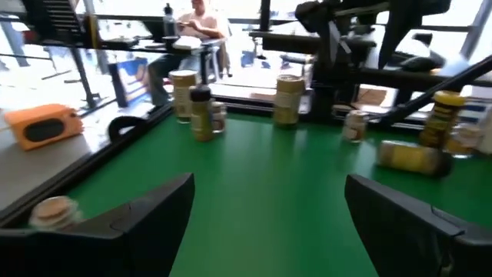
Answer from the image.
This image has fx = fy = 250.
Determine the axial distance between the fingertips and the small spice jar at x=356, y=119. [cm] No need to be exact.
38 cm or so.

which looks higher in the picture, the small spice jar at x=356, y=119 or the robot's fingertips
In the picture, the small spice jar at x=356, y=119 appears higher than the robot's fingertips.

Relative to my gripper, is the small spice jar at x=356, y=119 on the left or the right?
Right!

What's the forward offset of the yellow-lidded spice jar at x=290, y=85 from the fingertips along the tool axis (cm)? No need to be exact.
41 cm from the fingertips.

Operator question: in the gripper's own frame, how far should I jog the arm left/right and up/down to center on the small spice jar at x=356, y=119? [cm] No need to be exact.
Move 20 cm right and 7 cm down.

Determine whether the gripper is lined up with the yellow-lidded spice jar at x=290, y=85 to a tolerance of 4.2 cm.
No.

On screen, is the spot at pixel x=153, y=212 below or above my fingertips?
In the camera image, the spot at pixel x=153, y=212 is below the fingertips.

